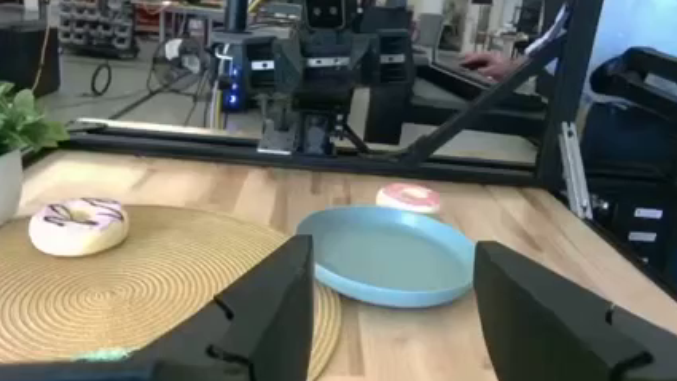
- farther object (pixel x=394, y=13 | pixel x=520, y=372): Pixel x=394, y=13
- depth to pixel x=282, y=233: 53.5 cm
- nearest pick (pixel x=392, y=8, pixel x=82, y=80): Pixel x=392, y=8
